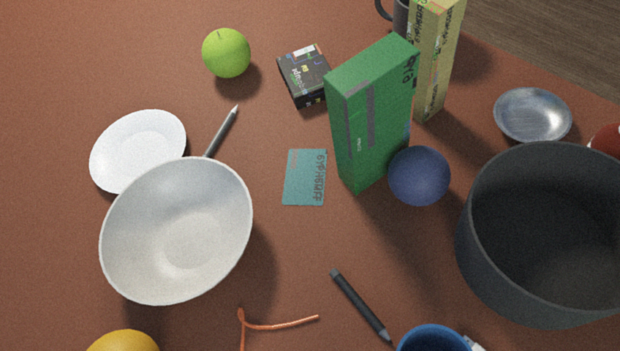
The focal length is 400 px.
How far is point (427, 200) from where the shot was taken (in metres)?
0.454

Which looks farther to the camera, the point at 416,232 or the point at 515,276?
the point at 416,232

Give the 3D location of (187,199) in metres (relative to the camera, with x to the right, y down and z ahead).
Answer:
(-0.162, 0.031, 0.535)

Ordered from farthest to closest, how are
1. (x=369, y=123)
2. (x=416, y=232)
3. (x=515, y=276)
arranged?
1. (x=416, y=232)
2. (x=515, y=276)
3. (x=369, y=123)

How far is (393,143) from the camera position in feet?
1.552

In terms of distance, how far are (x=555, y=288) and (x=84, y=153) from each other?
2.124 ft

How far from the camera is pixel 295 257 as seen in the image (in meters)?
0.485

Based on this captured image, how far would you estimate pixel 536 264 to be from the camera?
1.440 ft

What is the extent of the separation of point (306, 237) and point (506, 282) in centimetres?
22.7

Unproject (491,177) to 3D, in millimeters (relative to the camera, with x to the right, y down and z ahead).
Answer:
(200, 2, 446)

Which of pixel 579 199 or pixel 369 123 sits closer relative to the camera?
pixel 369 123

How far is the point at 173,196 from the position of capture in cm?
53.3

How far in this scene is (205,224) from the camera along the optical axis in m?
0.520

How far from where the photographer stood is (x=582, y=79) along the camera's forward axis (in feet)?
4.803

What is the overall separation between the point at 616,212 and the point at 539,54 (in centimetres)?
135.8

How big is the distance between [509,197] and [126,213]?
18.38 inches

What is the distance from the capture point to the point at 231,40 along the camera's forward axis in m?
0.596
